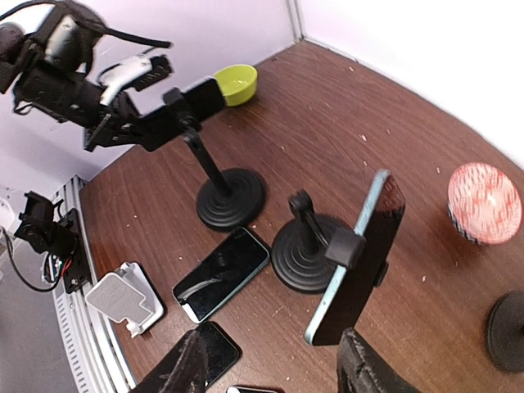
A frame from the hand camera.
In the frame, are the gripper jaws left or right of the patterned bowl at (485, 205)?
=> left
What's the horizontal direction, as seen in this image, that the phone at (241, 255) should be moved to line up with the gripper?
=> right
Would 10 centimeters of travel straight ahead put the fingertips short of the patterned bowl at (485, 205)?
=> yes
